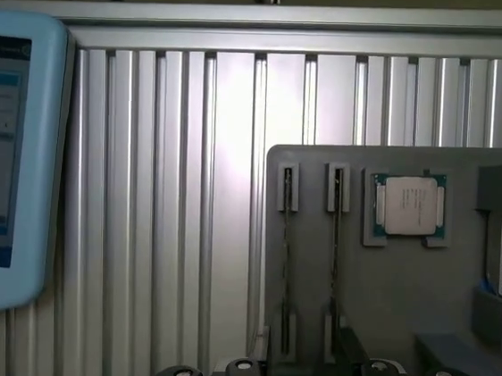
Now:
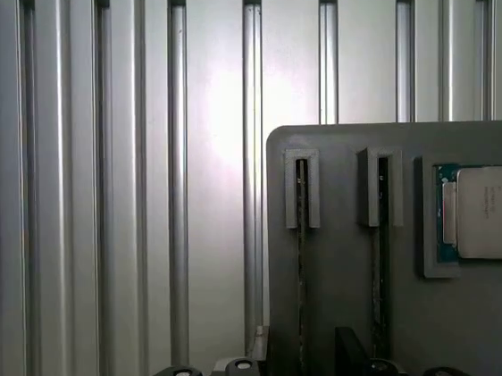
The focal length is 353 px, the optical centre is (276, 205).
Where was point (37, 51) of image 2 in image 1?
[116, 88]
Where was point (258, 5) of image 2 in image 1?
[264, 61]
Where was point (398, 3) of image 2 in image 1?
[358, 63]
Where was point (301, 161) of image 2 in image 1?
[288, 169]
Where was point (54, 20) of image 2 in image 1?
[128, 68]
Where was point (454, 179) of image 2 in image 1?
[384, 184]
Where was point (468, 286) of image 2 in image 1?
[393, 252]
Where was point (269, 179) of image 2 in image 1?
[267, 179]
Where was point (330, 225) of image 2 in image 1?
[306, 210]
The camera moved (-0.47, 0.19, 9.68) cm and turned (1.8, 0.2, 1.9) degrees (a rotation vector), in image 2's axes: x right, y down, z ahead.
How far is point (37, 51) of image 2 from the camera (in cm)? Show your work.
Match in image 1: (116, 88)
Lens distortion: small
With the camera's turn undone = (116, 88) rotated by (-1.8, -0.2, -1.9) degrees = (112, 105)
Shift in x = 112 - 37 = 75 px
Pixels from centre = 112 - 276 = -164 px
Depth = (focal length · move right - pixels from centre · move ahead) / shift = (353 · (-0.47) - (-164) · 9.68) / 75 = (-165.91 - (-1587.52)) / 75 = 1421.61 / 75 = 19.0 cm
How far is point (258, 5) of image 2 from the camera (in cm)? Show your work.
Match in image 1: (264, 61)
Lens distortion: small
With the camera's turn undone = (264, 61) rotated by (-1.8, -0.2, -1.9) degrees = (258, 74)
Shift in y = 74 - 5 = 69 px
Pixels from centre = 74 - 205 = -131 px
Depth = (focal length · move down - pixels from centre · move ahead) / shift = (353 · 0.19 - (-131) · 9.68) / 69 = (67.07 - (-1268.08)) / 69 = 1335.15 / 69 = 19.4 cm
